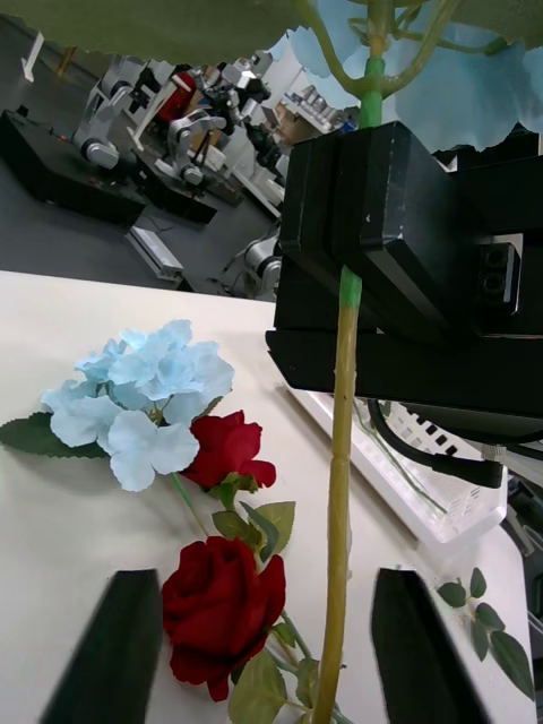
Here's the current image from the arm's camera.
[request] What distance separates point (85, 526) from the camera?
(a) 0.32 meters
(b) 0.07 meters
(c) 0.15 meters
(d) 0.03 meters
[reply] a
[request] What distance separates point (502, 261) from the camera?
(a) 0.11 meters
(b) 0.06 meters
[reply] a
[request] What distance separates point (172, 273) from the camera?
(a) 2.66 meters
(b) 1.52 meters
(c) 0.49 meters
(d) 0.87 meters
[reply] a
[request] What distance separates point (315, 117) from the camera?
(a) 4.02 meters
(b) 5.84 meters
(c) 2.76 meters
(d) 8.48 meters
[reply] b
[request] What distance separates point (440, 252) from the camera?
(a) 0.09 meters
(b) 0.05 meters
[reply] a
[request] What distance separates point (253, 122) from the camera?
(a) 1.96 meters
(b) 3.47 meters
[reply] a
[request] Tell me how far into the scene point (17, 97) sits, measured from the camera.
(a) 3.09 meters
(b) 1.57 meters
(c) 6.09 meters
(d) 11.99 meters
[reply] a
